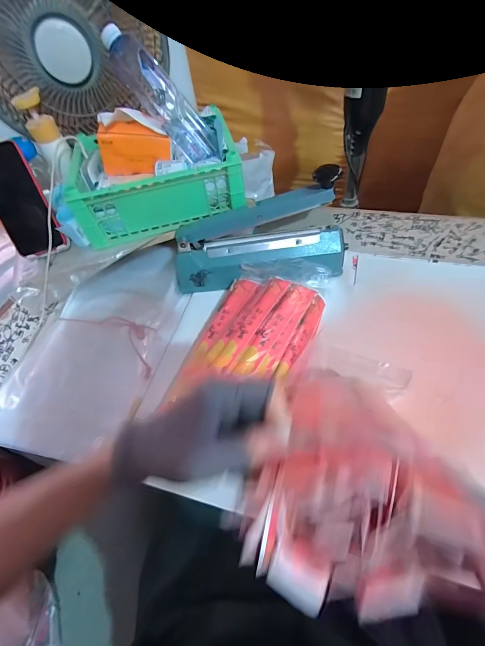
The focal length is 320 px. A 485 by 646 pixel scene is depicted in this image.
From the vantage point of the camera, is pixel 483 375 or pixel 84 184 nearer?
pixel 483 375

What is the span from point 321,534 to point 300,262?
0.452m

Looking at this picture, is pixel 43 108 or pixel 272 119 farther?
pixel 272 119

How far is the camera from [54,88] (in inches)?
20.77

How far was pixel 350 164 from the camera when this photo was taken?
2.101ft

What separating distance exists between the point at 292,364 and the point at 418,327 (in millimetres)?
241

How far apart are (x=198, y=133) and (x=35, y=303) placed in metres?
0.408

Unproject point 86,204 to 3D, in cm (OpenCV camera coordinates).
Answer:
(-24.9, -18.9, 50.4)

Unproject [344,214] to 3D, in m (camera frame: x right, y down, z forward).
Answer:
(0.188, -0.200, 0.581)

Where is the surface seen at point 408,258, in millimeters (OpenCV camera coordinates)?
(321, -124, 611)

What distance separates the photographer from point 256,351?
461 mm

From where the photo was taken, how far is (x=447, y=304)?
54.9 cm

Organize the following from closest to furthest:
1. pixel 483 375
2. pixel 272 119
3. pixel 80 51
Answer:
pixel 483 375, pixel 80 51, pixel 272 119

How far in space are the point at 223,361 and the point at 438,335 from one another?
358 mm

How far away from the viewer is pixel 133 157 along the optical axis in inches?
21.48

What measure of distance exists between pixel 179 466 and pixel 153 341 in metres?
0.361

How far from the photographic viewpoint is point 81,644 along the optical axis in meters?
0.690

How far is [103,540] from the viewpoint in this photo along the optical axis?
80.8 centimetres

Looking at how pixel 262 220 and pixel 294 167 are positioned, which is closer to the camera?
pixel 262 220

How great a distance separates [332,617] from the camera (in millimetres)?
360

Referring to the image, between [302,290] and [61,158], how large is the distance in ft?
1.579

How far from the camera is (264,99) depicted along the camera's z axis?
0.839 metres

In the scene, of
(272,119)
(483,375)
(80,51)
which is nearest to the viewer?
(483,375)
